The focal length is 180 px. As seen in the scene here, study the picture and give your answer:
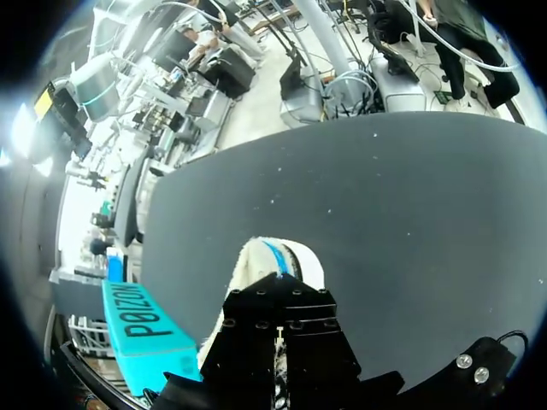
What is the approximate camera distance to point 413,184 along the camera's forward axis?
0.137m

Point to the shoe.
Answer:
[278,259]

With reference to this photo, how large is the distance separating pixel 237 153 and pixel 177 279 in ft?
0.916

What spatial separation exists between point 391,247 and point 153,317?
1.497 feet

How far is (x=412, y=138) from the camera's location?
5.63 inches

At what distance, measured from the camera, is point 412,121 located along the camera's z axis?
145 millimetres

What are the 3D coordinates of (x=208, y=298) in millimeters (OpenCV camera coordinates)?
(-112, 140, 247)

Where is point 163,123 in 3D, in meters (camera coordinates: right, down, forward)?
(-2.245, -1.689, 2.682)

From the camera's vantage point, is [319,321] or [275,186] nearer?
[319,321]

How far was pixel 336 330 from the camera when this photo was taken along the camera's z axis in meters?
0.064

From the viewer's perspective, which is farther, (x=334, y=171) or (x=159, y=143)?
(x=159, y=143)

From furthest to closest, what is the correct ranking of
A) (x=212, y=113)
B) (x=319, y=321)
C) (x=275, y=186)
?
(x=212, y=113), (x=275, y=186), (x=319, y=321)

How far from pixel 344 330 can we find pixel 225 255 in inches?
7.29

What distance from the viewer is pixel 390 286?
0.129 metres

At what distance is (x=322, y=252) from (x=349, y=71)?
90.6 cm

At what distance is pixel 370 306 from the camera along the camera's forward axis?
13.3cm

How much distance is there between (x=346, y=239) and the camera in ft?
0.536

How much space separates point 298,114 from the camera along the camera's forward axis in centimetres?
86.5
